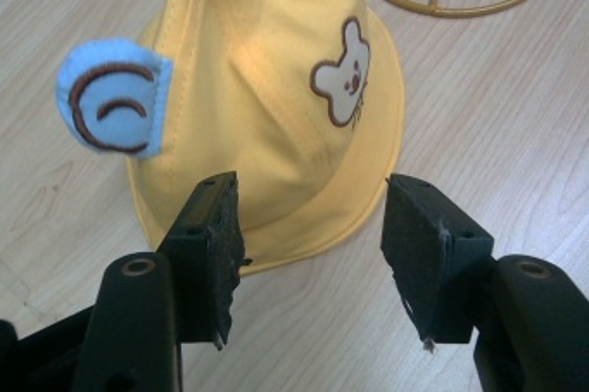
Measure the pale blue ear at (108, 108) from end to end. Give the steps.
Physical span ≈ 4.0 cm
Edge pixels: (102, 150), (120, 39)
Span in the image = √((120 − 102)² + (150 − 39)²) = 112 px
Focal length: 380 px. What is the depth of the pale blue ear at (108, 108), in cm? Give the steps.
Depth = focal length × physical span / span in the image = 380 × 4.0 / 112 = 13.6 cm
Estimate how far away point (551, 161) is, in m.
0.23
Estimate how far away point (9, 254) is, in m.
0.25
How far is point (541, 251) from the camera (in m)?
0.21
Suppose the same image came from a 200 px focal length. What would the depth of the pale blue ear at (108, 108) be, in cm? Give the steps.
Depth = focal length × physical span / span in the image = 200 × 4.0 / 112 = 7.1 cm
